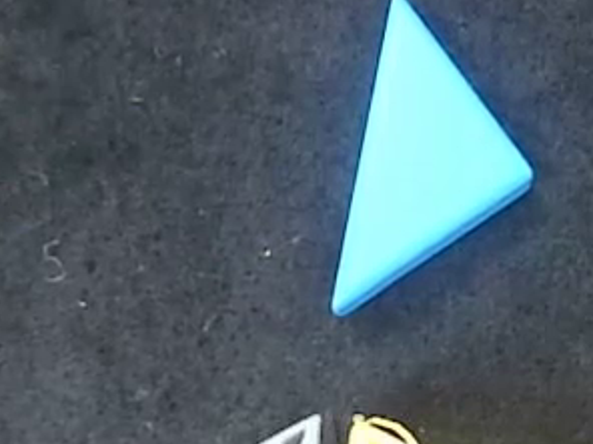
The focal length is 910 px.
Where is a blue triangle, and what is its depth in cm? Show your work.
Location: (421, 159)
Edge pixels: (358, 152), (529, 186)
Size in the image = √((529 − 358)² + (186 − 152)²) = 174 px
True size ≈ 2.4 cm
Distance = focal length × true size / size in the image = 910 × 2.4 / 174 = 12.6 cm
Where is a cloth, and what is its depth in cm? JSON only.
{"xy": [3, 81], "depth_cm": 14.2}
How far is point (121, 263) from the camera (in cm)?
13.8
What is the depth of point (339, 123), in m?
0.137
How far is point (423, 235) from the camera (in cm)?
12.6
